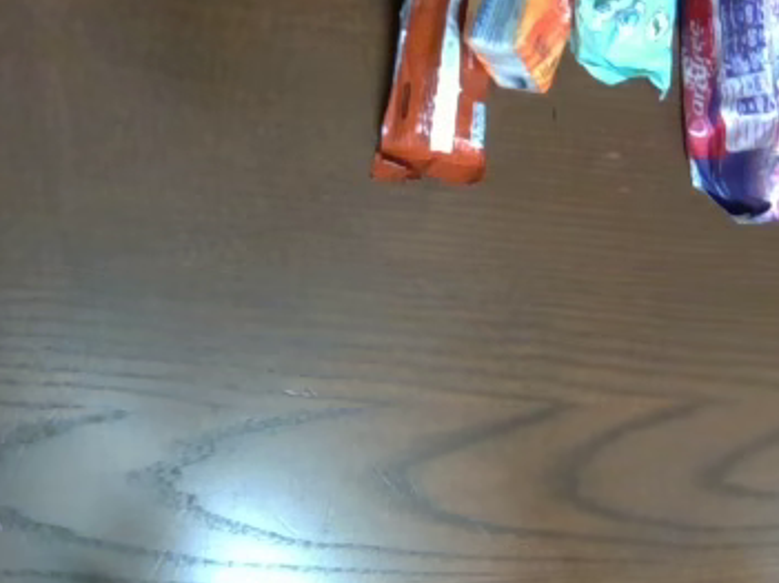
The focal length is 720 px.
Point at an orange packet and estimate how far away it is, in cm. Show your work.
Position in the image: (436, 116)
Opposite edges: (392, 79), (488, 84)
Size in the image = √((488 - 392)² + (84 - 79)²) = 96 px
Physical size ≈ 4.1 cm
Distance from the camera = focal length × physical size / size in the image = 720 × 4.1 / 96 = 30.7 cm
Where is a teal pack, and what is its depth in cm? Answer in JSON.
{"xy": [622, 36], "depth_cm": 30.1}
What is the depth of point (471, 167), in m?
0.32
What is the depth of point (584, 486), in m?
0.40
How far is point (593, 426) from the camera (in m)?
0.39
